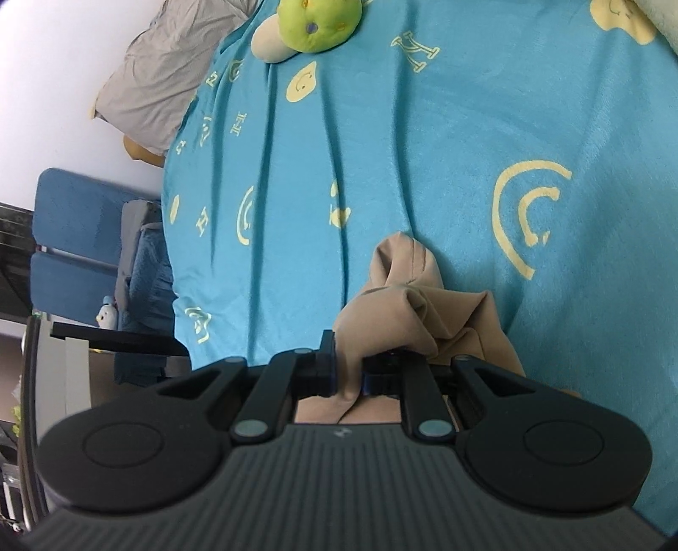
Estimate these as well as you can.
Relative to the camera, the bedspread at 424,148 sits at a depth of 224 mm.
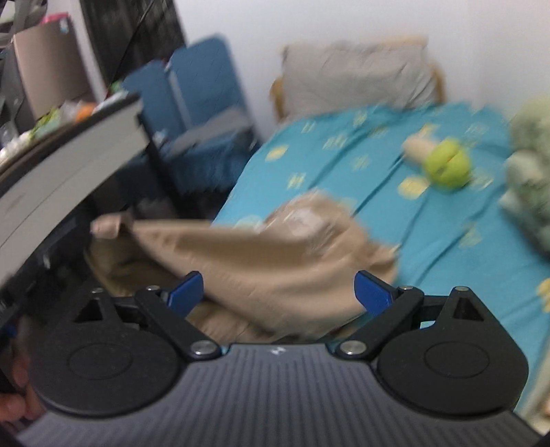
Relative to the camera, the green round toy at 447,169 sits at a depth of 467 mm.
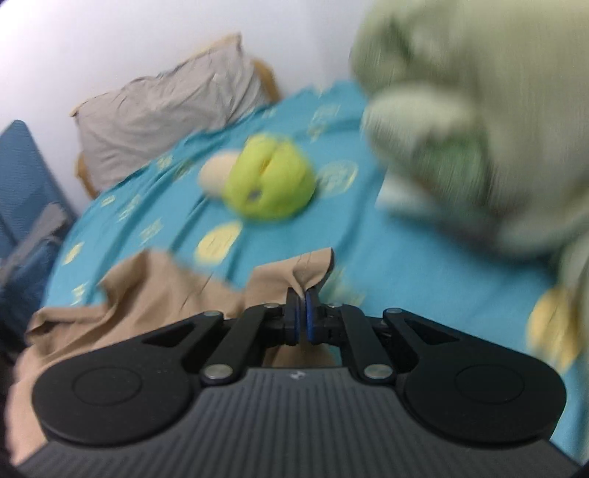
Relative to the camera, the pale green blanket at 478,128 sits at a depth of 116 mm.
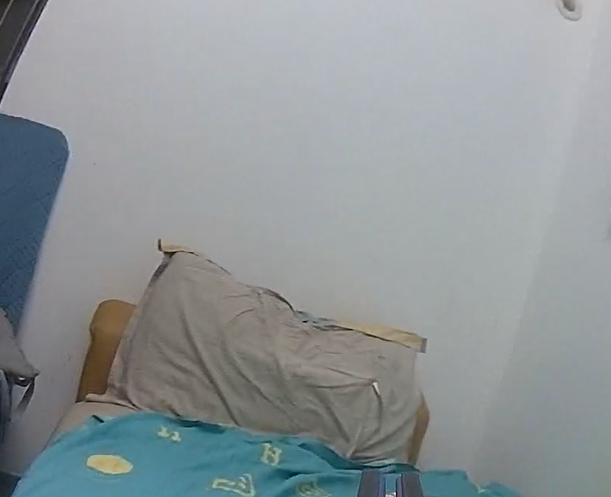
Relative to the camera, pixel 458,441 sits at a depth of 1530 mm.
